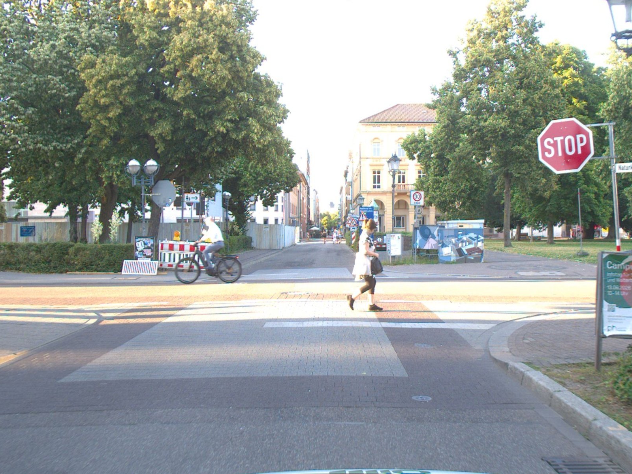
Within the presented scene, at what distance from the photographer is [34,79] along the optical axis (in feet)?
78.8

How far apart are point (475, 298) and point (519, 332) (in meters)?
4.53

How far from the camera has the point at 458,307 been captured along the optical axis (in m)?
12.4

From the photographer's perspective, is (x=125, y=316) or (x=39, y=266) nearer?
(x=125, y=316)

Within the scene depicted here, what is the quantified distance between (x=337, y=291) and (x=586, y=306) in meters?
5.53

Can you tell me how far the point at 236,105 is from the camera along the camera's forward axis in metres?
24.7

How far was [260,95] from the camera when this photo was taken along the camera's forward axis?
25759 mm

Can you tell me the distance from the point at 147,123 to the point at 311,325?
1702 cm

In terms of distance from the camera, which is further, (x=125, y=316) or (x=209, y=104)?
(x=209, y=104)

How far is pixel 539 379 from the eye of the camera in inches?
248

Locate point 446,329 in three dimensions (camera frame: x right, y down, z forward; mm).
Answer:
(2053, 1383, 9940)

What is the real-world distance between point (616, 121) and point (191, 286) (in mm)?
19773

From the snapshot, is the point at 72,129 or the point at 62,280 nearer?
the point at 62,280

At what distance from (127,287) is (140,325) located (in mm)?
6339

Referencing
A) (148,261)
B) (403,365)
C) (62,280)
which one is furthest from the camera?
(148,261)

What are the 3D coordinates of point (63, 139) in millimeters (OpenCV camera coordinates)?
(-9869, -3641, 25461)

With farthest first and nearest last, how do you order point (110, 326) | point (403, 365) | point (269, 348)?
1. point (110, 326)
2. point (269, 348)
3. point (403, 365)

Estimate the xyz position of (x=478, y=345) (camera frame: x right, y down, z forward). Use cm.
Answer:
(225, 143, 876)

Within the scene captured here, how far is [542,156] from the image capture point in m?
10.9

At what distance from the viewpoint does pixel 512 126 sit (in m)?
36.0

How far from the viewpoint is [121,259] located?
22.6 m

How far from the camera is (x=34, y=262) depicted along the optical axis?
22579mm

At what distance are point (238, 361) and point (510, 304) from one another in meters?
7.22
